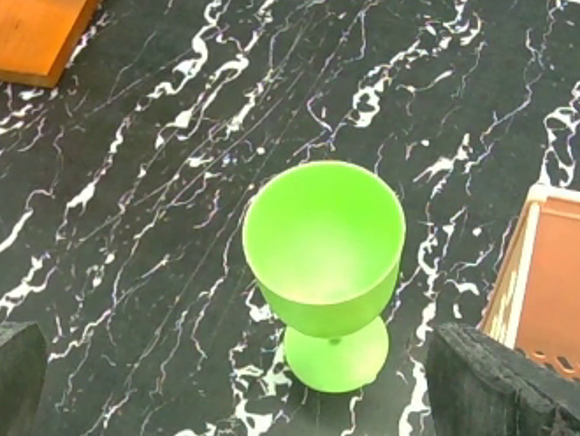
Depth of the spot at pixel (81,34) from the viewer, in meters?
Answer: 0.675m
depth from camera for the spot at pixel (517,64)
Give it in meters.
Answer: 0.604m
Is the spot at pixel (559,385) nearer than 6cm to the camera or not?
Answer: nope
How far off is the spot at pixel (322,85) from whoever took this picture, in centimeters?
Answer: 61.4cm
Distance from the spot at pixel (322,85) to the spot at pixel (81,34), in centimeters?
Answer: 24.7cm
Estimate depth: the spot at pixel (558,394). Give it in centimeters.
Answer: 9.9cm
